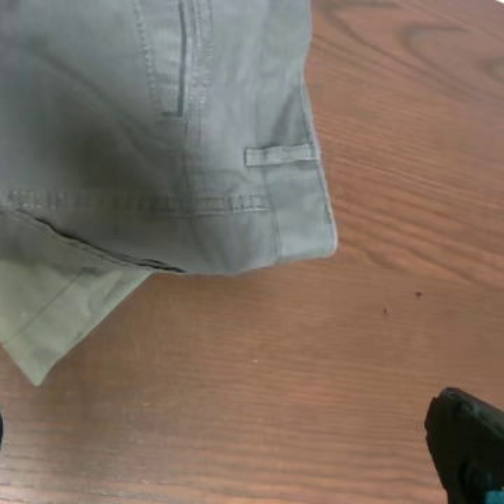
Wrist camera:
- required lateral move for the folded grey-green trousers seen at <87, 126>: Left
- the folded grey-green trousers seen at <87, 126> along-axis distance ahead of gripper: 13.7 cm
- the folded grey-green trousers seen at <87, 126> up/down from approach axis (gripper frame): Up by 3.3 cm
